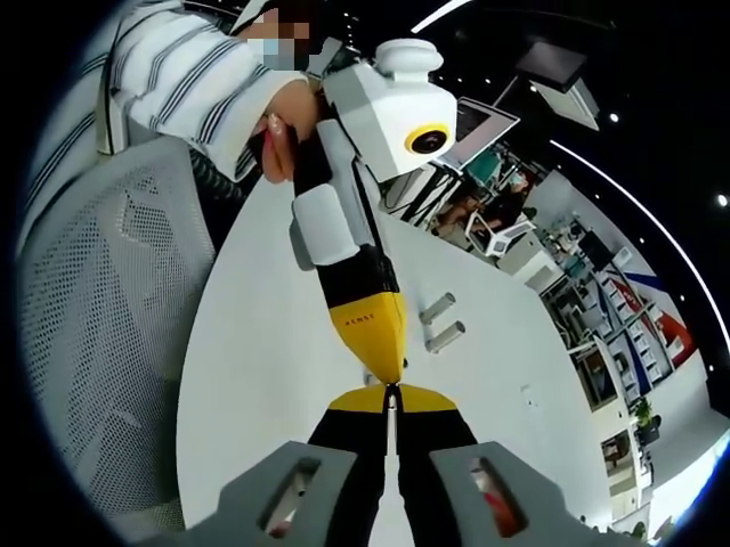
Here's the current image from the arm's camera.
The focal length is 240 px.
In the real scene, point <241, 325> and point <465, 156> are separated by 25 in, point to point.
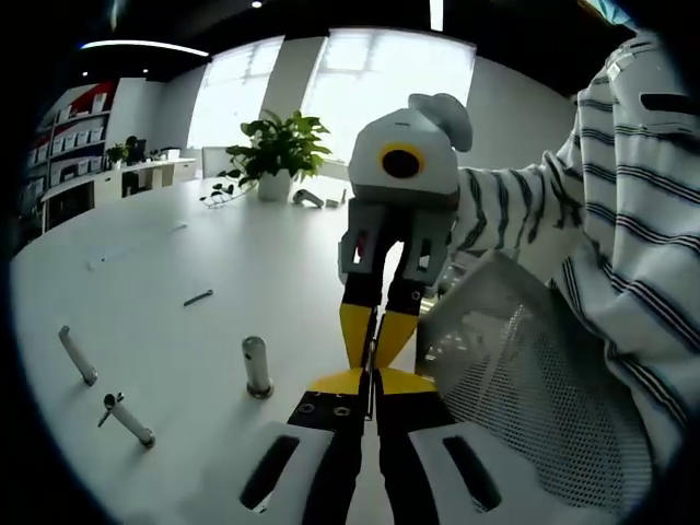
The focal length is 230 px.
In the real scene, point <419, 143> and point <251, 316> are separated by 11 in, point to point.
